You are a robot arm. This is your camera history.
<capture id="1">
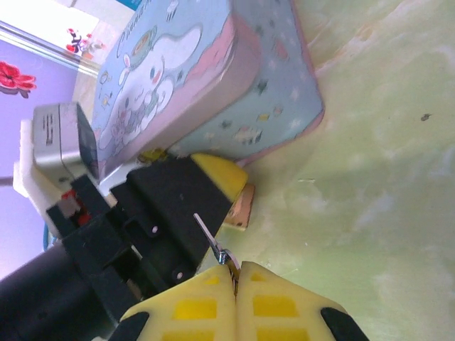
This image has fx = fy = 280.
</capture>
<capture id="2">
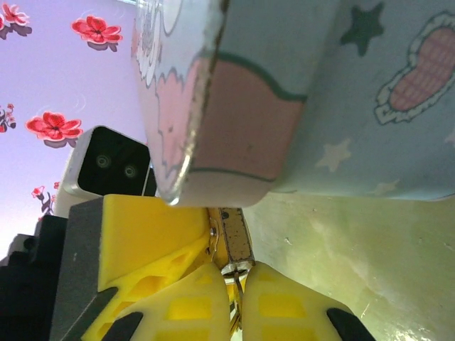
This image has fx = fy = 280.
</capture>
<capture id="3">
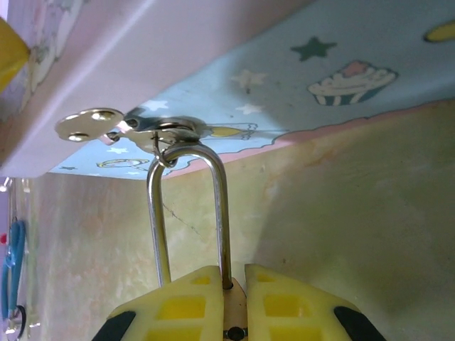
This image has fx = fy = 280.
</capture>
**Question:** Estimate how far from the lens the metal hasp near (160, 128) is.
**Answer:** 7.6 cm.

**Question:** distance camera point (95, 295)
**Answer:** 21.3 cm.

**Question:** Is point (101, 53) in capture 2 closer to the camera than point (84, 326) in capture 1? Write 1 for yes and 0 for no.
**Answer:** 0

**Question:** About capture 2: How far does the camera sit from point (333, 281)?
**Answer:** 11.2 cm.

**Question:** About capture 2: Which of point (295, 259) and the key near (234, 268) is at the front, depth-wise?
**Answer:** The key near (234, 268).

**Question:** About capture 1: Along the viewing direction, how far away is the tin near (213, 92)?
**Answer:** 11.8 cm.

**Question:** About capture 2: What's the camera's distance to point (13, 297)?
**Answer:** 11.0 cm.

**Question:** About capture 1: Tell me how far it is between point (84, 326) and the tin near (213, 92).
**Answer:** 11.1 cm.

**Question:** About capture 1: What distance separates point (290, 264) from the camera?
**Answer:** 15.5 cm.

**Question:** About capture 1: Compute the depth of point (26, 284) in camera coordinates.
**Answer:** 11.4 cm.

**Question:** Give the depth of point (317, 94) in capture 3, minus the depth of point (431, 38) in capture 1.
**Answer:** -6.1 cm.

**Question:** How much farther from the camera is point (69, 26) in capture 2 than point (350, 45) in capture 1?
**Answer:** 54.2 cm.

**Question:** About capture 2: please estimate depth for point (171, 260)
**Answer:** 8.9 cm.

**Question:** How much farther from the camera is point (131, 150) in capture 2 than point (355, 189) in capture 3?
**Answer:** 9.1 cm.

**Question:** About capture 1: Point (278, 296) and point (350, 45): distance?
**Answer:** 14.4 cm.

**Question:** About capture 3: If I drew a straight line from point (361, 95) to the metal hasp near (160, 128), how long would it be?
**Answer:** 5.2 cm.

